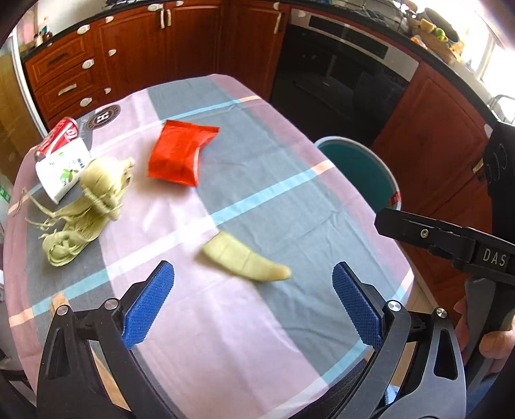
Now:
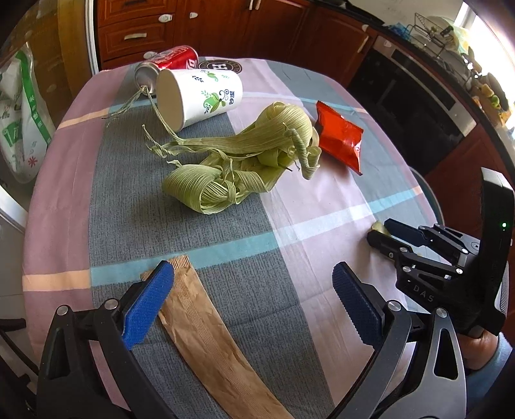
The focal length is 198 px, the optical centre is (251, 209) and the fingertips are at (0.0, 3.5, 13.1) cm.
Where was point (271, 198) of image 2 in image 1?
[106, 240]
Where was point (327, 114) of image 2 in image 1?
[166, 133]
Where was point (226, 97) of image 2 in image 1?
[75, 165]
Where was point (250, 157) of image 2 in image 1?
[87, 212]
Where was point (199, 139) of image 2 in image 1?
[60, 210]
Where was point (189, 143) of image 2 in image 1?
[56, 215]
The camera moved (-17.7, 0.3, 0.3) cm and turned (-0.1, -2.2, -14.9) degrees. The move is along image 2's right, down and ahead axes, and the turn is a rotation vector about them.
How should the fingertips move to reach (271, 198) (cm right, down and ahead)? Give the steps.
Match in image 1: (106, 240)
Lens distortion: too large to triangulate
Depth ≈ 17.9 cm
Right of the camera = (x - centre x) * depth / focal length = (271 - 251) * 17.9 / 198 = 1.8 cm
Down from the camera = (y - centre y) * depth / focal length = (198 - 209) * 17.9 / 198 = -1.0 cm
From the fingertips = (right, down, depth) - fingertips = (1.8, -1.0, 17.9) - (0.0, 3.5, 13.1) = (1.8, -4.5, 4.8) cm
Between the fingers? no
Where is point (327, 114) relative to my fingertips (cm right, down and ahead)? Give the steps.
Match in image 1: (166, 133)
Lens distortion: too large to triangulate
Depth ≈ 23.7 cm
Right of the camera ≈ 10.5 cm
Down from the camera ≈ -13.2 cm
From the fingertips = (right, down, depth) - fingertips = (10.5, -13.2, 23.7) - (0.0, 3.5, 13.1) = (10.5, -16.7, 10.6) cm
Between the fingers? no
